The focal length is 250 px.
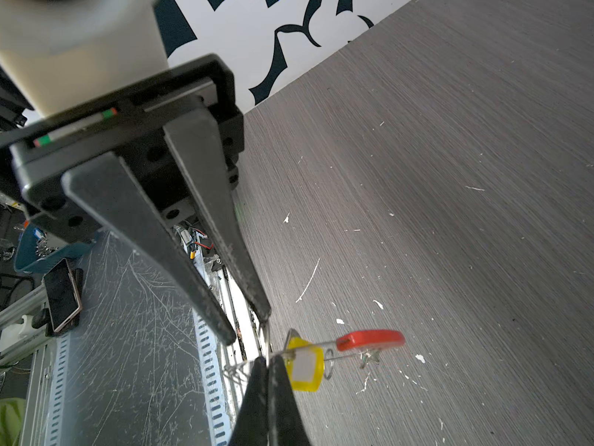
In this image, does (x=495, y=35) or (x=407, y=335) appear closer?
(x=407, y=335)

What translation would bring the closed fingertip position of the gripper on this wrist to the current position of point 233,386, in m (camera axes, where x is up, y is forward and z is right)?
(-0.189, 0.287, -0.089)

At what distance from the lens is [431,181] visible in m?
0.422

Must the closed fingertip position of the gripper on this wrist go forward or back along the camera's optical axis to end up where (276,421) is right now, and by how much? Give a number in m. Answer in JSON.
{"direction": "back", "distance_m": 0.030}

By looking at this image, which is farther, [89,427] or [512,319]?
[89,427]

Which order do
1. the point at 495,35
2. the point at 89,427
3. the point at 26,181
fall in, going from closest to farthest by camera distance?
the point at 26,181 → the point at 89,427 → the point at 495,35

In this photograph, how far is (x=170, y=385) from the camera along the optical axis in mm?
407

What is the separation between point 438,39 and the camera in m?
0.532

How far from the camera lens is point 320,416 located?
339mm

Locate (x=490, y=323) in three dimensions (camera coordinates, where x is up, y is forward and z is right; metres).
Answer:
(-0.115, 0.332, 0.233)

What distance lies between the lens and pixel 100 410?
424 millimetres

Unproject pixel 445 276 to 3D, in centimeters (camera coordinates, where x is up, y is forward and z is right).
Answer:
(-6.9, 36.5, 19.9)

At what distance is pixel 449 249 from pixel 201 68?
15.10 inches

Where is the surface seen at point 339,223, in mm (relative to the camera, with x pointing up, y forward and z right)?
(-2, 438, 70)

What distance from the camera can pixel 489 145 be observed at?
16.53 inches

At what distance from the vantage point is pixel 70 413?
17.27 inches

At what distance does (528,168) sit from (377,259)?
0.236m

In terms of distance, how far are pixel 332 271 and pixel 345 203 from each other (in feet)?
0.381

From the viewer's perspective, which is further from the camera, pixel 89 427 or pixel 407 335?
pixel 89 427

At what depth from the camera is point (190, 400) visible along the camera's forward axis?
1.273 feet

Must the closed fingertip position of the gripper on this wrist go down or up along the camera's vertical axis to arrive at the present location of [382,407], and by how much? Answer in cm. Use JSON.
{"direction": "down", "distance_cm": 16.6}

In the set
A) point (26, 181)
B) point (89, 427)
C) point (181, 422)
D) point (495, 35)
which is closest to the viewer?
point (26, 181)

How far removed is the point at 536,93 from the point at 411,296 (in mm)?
356

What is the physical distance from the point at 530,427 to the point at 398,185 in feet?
1.005

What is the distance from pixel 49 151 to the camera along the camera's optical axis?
0.082 meters

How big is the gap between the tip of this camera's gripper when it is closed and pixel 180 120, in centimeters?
9.6

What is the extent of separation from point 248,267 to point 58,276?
2.458 ft
